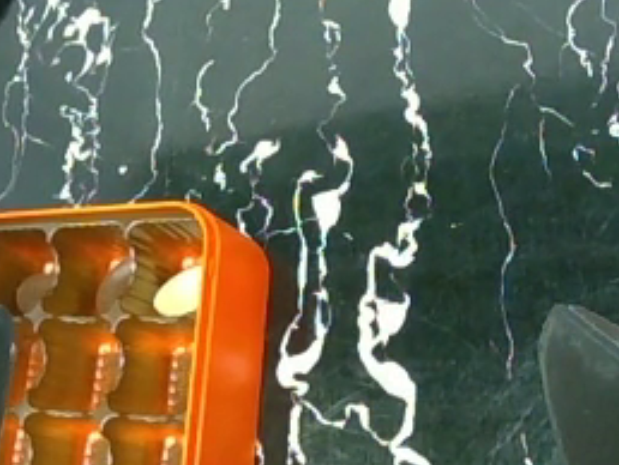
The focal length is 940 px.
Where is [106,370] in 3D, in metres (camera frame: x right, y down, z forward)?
(-0.097, 0.065, 0.446)

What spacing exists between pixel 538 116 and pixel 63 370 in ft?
0.81

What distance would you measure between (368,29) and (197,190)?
11.7 cm

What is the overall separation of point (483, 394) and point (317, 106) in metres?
0.16

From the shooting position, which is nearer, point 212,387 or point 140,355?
point 212,387

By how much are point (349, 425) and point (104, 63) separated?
25.0cm

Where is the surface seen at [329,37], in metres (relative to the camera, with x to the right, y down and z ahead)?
(0.010, -0.099, 0.472)

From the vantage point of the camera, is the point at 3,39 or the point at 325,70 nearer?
the point at 325,70

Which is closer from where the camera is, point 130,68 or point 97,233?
point 97,233

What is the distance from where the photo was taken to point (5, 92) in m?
0.55

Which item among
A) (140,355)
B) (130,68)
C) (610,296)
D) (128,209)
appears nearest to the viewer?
(610,296)

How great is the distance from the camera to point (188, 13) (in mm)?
511

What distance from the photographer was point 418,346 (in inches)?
16.10

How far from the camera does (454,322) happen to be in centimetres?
40.6

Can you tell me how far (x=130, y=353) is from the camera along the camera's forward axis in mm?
442

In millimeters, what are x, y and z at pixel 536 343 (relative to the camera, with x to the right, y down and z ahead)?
(93, 46, 390)

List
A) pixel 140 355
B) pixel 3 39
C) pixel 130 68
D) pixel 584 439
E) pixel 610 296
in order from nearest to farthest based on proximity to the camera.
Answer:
pixel 584 439 → pixel 610 296 → pixel 140 355 → pixel 130 68 → pixel 3 39

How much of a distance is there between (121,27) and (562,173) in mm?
263

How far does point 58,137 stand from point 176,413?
0.18 m

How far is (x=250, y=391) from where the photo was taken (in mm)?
421

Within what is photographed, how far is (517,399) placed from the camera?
0.39 m

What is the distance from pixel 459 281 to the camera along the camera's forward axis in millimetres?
411

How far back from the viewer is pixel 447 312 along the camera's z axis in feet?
1.34
